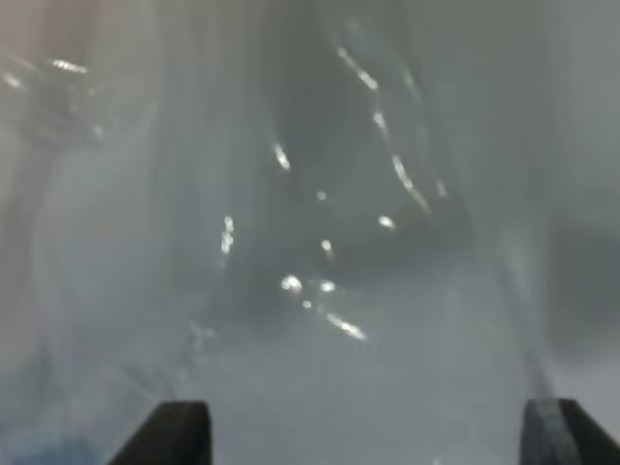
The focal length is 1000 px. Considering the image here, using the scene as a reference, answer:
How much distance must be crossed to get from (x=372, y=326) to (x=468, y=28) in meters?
0.046

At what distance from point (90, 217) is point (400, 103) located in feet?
0.196

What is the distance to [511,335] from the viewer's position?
0.466 feet

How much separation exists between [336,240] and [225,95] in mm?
29

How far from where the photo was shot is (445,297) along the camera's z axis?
14.5 centimetres

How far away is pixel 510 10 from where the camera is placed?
0.464ft

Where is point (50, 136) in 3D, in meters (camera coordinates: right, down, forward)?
(-0.044, -0.016, 0.173)

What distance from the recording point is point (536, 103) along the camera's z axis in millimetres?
142

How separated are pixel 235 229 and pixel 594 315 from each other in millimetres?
55

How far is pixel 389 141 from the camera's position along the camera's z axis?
0.145m

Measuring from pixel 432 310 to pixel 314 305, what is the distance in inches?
0.73

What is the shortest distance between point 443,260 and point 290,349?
0.029m

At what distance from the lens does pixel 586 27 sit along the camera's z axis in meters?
0.137

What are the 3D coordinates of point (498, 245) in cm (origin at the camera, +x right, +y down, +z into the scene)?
(2.8, 0.2, 14.9)

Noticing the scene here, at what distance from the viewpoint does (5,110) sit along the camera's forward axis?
0.176m

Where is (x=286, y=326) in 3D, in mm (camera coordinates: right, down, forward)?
(-4, 15, 156)

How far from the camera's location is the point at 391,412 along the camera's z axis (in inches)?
6.02

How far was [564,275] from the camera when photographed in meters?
0.146
